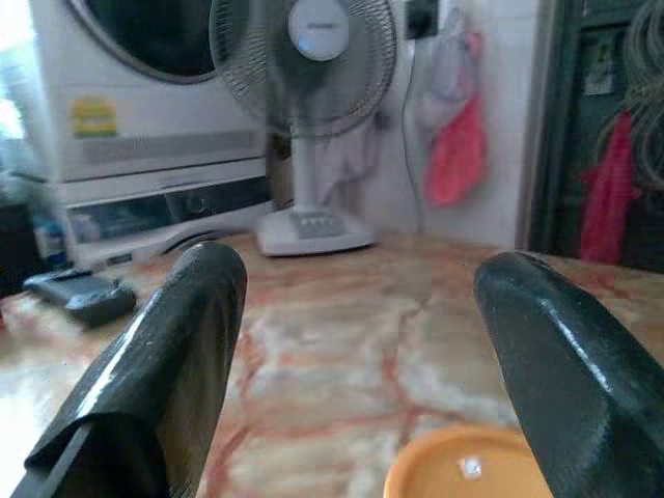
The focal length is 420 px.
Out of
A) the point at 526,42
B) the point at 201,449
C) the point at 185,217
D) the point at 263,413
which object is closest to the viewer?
the point at 201,449

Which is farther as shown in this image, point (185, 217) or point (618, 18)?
point (185, 217)

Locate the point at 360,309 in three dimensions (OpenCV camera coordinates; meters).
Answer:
(0.032, 0.087, 0.594)

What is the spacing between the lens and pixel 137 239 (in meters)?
1.000

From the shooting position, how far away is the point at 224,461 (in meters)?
0.334

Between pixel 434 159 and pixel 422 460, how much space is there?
2.730 ft

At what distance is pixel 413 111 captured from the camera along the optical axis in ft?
3.408

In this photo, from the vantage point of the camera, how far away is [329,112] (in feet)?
2.742

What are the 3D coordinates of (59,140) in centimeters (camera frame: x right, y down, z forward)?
(-56.2, -21.5, 85.5)

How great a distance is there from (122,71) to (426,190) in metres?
0.719

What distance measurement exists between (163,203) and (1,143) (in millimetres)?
407

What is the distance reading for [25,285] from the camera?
0.675 m

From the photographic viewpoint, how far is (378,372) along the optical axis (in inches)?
17.50

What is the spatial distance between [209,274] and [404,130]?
3.436ft

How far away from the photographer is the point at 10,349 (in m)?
0.509

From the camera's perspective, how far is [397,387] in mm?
419

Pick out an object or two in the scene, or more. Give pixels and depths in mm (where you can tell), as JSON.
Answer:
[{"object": "orange bowl", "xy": [467, 472], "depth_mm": 263}, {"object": "white pedestal fan", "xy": [311, 126], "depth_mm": 856}, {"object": "white appliance", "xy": [145, 103]}]

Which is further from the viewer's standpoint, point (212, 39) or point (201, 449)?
point (212, 39)
